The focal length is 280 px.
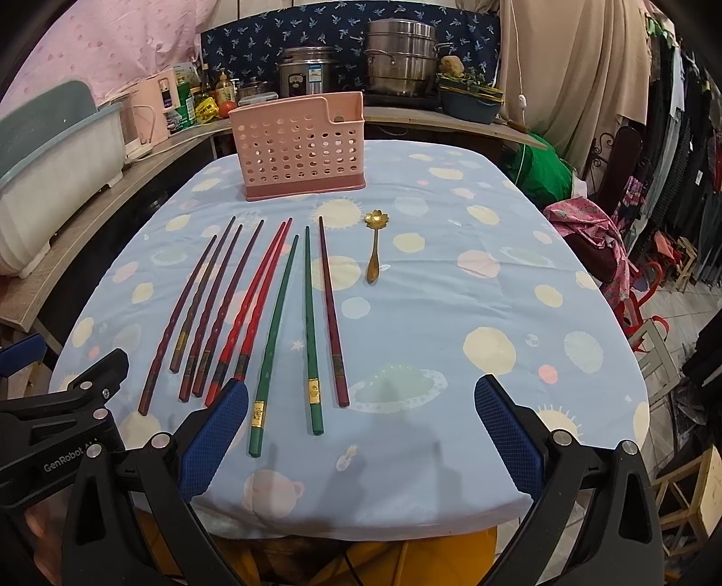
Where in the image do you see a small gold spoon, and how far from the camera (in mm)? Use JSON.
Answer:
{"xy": [373, 245], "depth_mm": 303}

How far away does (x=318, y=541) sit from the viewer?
0.128m

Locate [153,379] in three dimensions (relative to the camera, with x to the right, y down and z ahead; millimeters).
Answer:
(-184, 67, 189)

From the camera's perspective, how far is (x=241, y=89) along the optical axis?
90.4 centimetres

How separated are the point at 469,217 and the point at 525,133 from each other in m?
0.835

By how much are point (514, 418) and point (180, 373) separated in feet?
0.783

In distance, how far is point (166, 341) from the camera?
21.5 centimetres

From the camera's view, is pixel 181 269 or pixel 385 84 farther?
pixel 385 84

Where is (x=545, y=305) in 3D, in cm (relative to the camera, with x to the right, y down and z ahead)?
(18.6, 0.3, 24.2)

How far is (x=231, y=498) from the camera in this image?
0.440 feet

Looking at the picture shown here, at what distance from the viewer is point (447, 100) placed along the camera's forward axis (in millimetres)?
750

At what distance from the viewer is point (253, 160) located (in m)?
0.341

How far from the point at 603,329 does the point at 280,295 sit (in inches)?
13.35

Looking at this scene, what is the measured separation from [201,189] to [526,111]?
4.589ft

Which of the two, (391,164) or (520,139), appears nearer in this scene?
(391,164)

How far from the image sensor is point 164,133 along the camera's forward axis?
59.6cm

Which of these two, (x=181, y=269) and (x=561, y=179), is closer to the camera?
(x=181, y=269)

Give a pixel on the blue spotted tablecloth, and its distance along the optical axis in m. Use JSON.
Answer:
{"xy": [450, 316], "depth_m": 0.236}

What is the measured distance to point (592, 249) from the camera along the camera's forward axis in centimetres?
79.7
